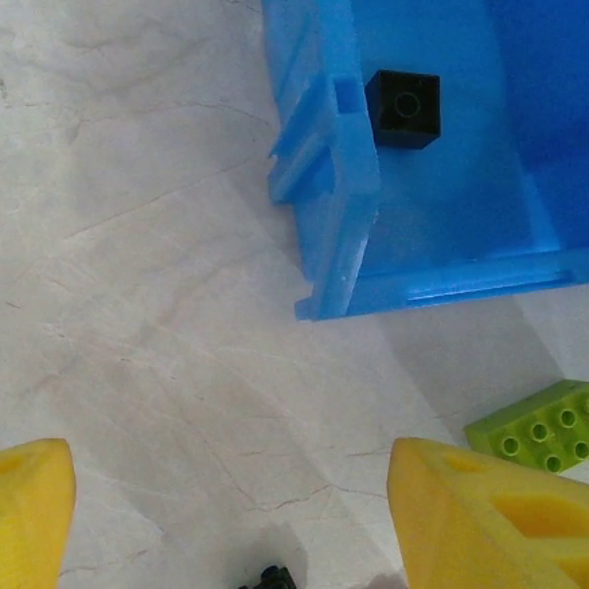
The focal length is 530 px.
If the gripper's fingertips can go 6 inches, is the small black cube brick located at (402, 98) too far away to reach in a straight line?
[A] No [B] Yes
B

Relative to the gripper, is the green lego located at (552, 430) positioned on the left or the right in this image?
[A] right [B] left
A

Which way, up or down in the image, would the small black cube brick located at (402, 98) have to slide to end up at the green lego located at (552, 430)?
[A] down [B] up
A

